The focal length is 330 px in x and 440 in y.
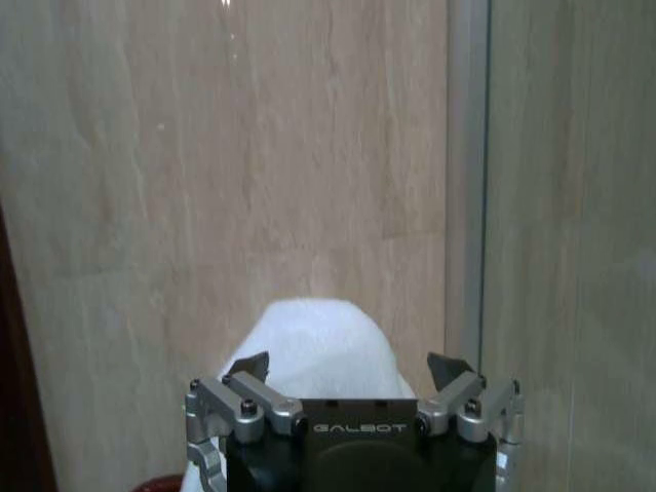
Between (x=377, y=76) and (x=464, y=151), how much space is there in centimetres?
12.6

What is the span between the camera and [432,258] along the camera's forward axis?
0.454 m

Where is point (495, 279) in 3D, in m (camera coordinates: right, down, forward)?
(0.233, 0.035, 0.456)

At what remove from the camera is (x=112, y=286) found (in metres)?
0.390

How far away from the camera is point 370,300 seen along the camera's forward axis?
0.448m

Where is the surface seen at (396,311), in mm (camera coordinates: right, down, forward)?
(96, 68, 456)

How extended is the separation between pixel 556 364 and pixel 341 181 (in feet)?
1.223

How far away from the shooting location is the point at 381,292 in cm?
44.9

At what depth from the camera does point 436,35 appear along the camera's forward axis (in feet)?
1.359

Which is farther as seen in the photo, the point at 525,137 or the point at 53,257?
the point at 525,137

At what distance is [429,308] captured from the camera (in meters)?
0.463

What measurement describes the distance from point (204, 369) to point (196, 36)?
0.296 meters

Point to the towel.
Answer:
(313, 339)

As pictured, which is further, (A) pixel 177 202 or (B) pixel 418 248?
(B) pixel 418 248

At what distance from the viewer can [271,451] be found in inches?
4.72

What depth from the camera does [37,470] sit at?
1.261 feet

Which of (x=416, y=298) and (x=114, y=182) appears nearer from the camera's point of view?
(x=114, y=182)

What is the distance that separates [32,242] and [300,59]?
1.106 feet
